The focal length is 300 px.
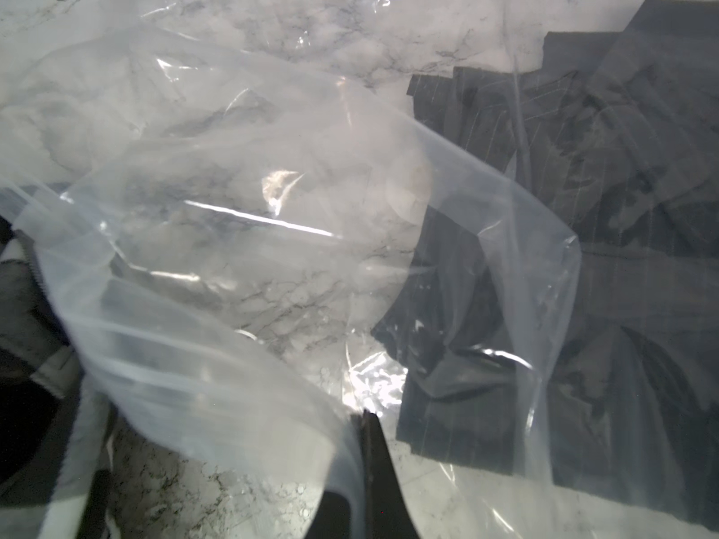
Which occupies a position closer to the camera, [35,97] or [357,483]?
[357,483]

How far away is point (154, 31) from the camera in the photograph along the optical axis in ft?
0.98

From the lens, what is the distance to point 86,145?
11.17 inches

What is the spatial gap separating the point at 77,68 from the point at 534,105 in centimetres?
44.0

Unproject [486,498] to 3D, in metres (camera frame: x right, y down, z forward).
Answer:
(0.076, 0.127, 0.182)

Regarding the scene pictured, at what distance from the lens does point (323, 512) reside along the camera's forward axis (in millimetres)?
62

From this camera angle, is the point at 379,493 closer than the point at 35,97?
Yes

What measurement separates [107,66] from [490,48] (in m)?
0.36

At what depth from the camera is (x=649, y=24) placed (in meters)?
0.21

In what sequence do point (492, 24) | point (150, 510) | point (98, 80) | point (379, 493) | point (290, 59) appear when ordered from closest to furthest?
point (379, 493) → point (150, 510) → point (492, 24) → point (290, 59) → point (98, 80)

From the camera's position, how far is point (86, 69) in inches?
12.05

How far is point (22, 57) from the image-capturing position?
328 millimetres

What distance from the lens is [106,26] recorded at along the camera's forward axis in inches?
12.39

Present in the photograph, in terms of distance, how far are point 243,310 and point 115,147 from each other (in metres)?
0.20

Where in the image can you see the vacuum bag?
(246,223)

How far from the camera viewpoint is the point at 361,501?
0.217ft

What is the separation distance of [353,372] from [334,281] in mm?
61

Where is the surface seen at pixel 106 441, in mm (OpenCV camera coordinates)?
(-111, 70, 135)
